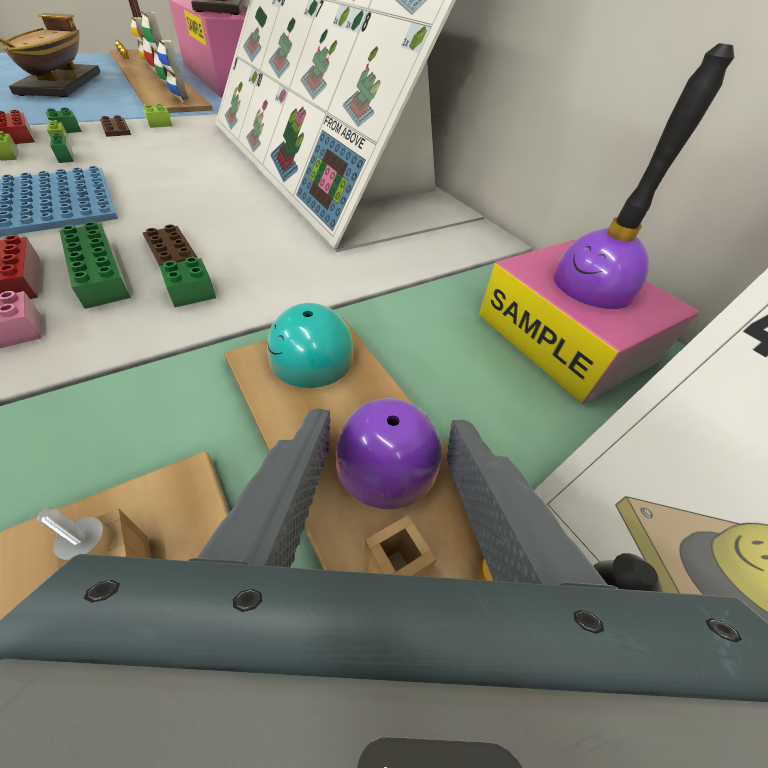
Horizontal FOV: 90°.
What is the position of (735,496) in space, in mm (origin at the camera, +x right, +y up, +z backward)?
(136, -43, -148)

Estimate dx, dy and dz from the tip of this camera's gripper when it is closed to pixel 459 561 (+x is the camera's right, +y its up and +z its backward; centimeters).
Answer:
(3.2, -5.5, 2.8)

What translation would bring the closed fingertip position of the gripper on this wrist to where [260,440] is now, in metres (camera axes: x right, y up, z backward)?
(-0.075, -0.005, -0.018)

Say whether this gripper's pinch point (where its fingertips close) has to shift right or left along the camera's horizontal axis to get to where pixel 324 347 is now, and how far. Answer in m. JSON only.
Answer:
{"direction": "left", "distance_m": 0.039}

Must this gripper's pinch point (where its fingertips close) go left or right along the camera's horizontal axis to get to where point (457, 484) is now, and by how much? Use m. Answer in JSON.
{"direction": "right", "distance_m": 0.031}

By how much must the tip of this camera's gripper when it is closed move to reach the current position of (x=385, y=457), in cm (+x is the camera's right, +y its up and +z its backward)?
(-0.2, -0.6, 3.0)

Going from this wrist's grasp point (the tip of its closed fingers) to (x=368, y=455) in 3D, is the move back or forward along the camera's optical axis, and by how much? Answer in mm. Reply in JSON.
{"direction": "back", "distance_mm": 28}

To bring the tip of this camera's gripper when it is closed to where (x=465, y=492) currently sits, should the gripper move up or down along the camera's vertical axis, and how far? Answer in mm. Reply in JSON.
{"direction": "down", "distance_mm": 19}

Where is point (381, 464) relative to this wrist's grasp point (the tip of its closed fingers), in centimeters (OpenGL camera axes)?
(-0.4, -0.9, 3.0)

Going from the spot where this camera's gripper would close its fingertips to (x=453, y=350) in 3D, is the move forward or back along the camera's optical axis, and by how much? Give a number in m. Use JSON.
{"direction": "forward", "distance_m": 0.083}

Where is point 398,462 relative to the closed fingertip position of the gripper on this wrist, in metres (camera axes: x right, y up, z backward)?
(0.004, -0.008, 0.030)

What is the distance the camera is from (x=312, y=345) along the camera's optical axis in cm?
22.7

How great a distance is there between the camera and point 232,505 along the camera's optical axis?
19.7 cm

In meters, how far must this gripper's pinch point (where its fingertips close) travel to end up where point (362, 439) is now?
0.029

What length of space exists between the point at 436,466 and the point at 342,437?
49 mm

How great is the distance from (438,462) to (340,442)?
50 mm

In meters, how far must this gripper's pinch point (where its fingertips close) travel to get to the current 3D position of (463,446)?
0.046

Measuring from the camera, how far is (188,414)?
0.233 metres

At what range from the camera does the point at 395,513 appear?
19.2 centimetres

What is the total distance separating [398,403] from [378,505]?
5.2cm
